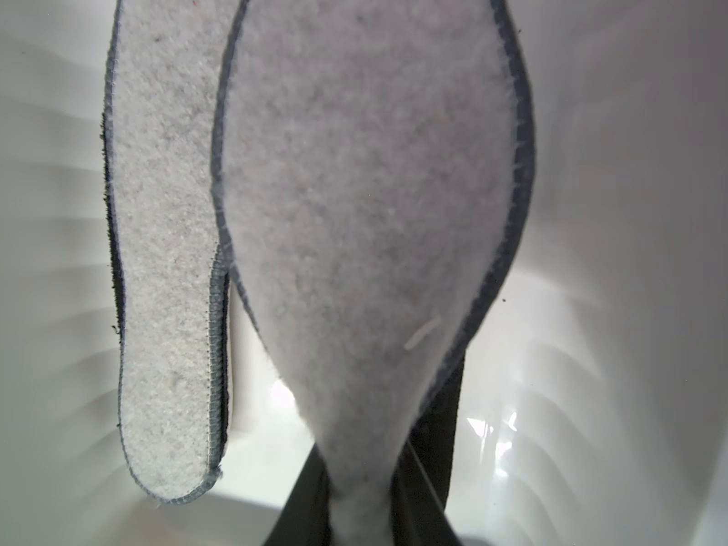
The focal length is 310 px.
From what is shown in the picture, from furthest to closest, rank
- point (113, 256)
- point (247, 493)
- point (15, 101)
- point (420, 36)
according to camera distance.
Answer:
point (247, 493) → point (113, 256) → point (15, 101) → point (420, 36)

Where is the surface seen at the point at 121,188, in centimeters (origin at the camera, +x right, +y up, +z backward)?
(-11.4, 3.7, -14.0)

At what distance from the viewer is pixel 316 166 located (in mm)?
65

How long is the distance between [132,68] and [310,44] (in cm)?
11.2

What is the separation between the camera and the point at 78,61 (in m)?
0.14

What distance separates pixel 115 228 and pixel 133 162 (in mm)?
33

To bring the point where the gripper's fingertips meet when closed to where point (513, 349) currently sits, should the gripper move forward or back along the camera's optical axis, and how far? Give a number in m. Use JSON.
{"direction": "forward", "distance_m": 0.042}

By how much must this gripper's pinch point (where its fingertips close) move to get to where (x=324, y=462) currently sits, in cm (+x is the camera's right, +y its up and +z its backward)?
(-0.8, 1.1, 2.6)

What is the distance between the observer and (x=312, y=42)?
0.07 metres

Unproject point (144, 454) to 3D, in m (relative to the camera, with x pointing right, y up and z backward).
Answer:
(-0.119, -0.091, -0.161)

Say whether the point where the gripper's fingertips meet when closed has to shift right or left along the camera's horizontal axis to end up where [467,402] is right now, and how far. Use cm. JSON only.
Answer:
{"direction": "right", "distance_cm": 5.1}

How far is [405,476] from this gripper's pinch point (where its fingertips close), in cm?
2.5

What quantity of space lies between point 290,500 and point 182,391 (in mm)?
111

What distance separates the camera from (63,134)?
133 mm

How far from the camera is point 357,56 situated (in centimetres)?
6.3

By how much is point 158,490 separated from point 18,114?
0.18 metres

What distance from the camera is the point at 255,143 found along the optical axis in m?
0.07

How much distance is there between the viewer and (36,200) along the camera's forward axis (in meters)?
0.13

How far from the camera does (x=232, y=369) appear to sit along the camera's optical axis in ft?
0.52

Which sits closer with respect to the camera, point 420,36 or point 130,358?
point 420,36

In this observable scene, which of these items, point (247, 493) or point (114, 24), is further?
point (247, 493)

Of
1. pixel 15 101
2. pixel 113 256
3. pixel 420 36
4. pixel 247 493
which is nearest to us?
pixel 420 36

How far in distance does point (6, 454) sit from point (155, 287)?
85 mm

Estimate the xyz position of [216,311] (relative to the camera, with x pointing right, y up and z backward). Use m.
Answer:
(-0.069, -0.017, -0.140)

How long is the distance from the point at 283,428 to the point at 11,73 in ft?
0.61

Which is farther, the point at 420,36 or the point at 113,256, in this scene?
the point at 113,256

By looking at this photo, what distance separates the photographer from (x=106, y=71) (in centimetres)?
13.2
